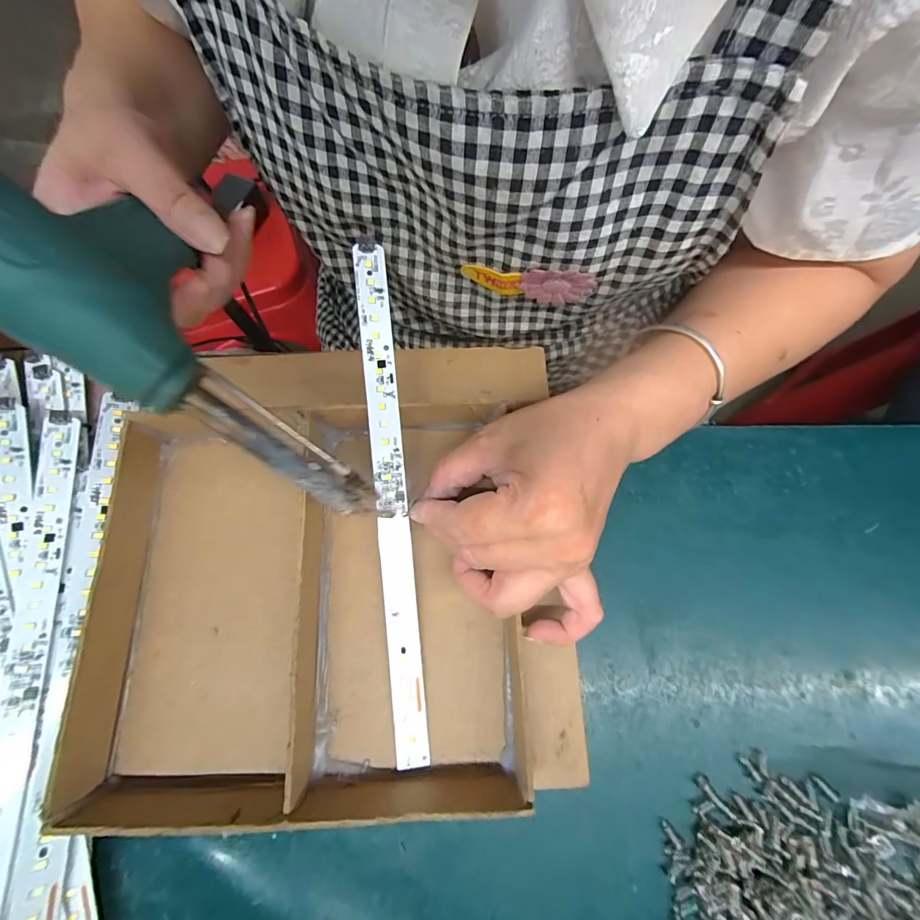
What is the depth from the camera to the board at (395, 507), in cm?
22.8
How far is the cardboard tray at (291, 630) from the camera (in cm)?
23.9
